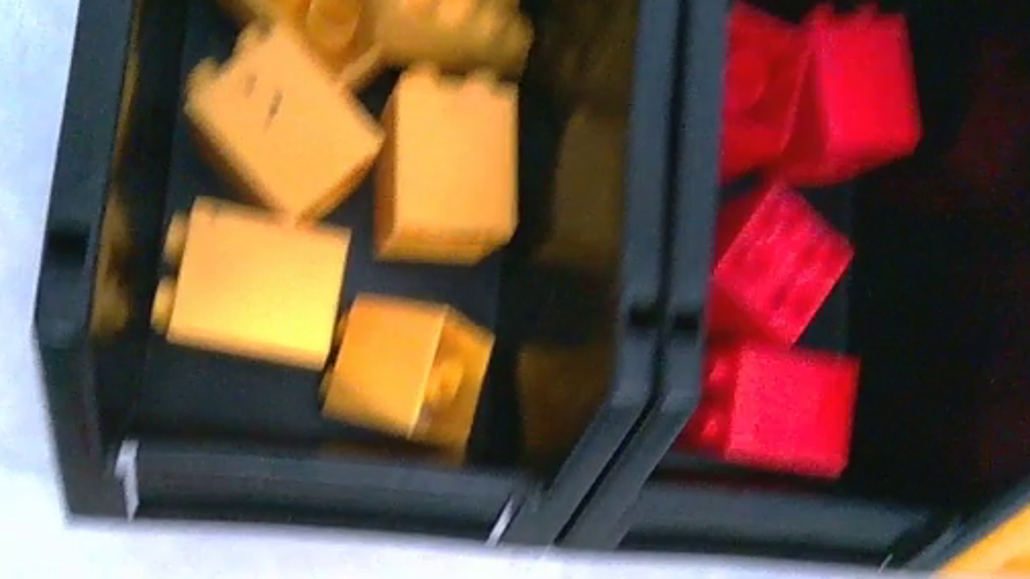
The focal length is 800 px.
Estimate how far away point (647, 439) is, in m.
0.173
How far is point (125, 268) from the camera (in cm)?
17.0
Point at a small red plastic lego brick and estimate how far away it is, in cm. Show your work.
Location: (765, 45)
Endpoints: (757, 166), (770, 14)
Apparent size = √((770 − 757)² + (166 − 14)²) = 153 px
Physical size ≈ 4.0 cm
Depth = focal length × physical size / apparent size = 800 × 4.0 / 153 = 20.9 cm
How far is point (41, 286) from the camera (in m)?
0.142
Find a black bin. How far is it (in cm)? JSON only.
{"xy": [951, 308], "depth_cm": 22.5}
